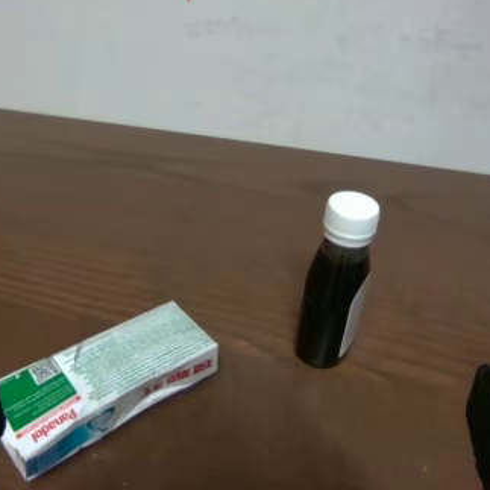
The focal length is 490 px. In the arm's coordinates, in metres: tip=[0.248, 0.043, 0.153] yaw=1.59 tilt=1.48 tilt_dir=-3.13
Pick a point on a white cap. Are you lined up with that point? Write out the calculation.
White cap: at (351, 217)
Where the gripper would land if lowered vertically: below the image
Gap right in the image ≈ 0.073 m
Gap up in the image ≈ 0.165 m
Image right, in the arm's axes = (cos(yaw), sin(yaw)) = (cos(1.59), sin(1.59)) = (-0.019, 1.000)
Image up, in the arm's axes = (-sin(yaw), cos(yaw)) = (-1.000, -0.019)
Move = gap right * image right + gap up * image up = 0.073 * (-0.019, 1.000) + 0.165 * (-1.000, -0.019) = (-0.166, 0.070) m
Goal = tip + move = (0.248, 0.043) + (-0.166, 0.070) = (0.082, 0.113) m
Distance to move = sqrt((-0.166)^2 + 0.070^2) = 0.180 m
Lined up (within 0.02 m)? 0.180 >= 0.02, so no
